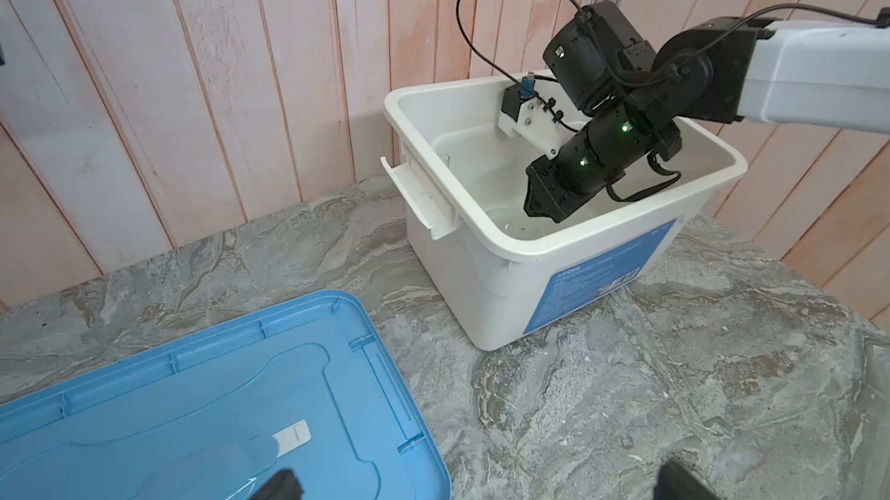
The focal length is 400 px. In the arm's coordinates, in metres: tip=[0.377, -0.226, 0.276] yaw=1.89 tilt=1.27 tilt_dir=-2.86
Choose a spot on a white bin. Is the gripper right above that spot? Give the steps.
White bin: pixel (515, 268)
Going straight down, the gripper lands: below the image
Offset right in the image ~ 0.047 m
Offset up in the image ~ 0.181 m
Image right, in the arm's axes = (cos(yaw), sin(yaw)) = (cos(1.89), sin(1.89)) = (-0.314, 0.949)
Image up, in the arm's axes = (-sin(yaw), cos(yaw)) = (-0.949, -0.314)
Move = offset right * image right + offset up * image up = 0.047 * (-0.314, 0.949) + 0.181 * (-0.949, -0.314) = (-0.187, -0.012) m
New position = tip + move = (0.377, -0.226) + (-0.187, -0.012) = (0.190, -0.238) m
Length of the move = sqrt((-0.187)**2 + (-0.012)**2) = 0.187 m
Lined up (within 0.02 m)? 0.187 >= 0.02, so no
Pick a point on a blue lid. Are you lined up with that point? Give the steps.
Blue lid: pixel (73, 489)
Going straight down, the gripper lands: below the image
Offset right in the image ~ -0.260 m
Offset up in the image ~ 0.072 m
Image right, in the arm's axes = (cos(yaw), sin(yaw)) = (cos(1.89), sin(1.89)) = (-0.314, 0.949)
Image up, in the arm's axes = (-sin(yaw), cos(yaw)) = (-0.949, -0.314)
Move = offset right * image right + offset up * image up = -0.260 * (-0.314, 0.949) + 0.072 * (-0.949, -0.314) = (0.013, -0.269) m
New position = tip + move = (0.377, -0.226) + (0.013, -0.269) = (0.390, -0.495) m
Length of the move = sqrt(0.013**2 + (-0.269)**2) = 0.269 m
Lined up (within 0.02 m)? 0.269 >= 0.02, so no
